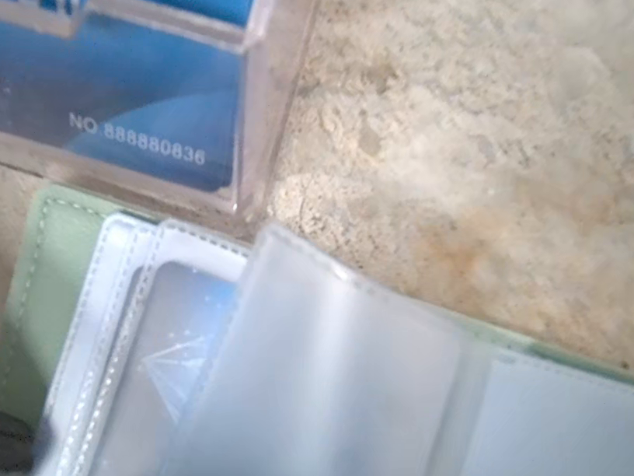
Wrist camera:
Give me the depth of the surface at 68,32. In cm, please.
8.3 centimetres

For the surface at 126,312 and the surface at 564,96, whose distance to the camera is larger?
the surface at 564,96

Depth estimate for the surface at 482,379, please. In cm, please.
10.4 centimetres

Tell me the distance from the viewpoint to the surface at 192,113. In cm, please.
8.8 centimetres

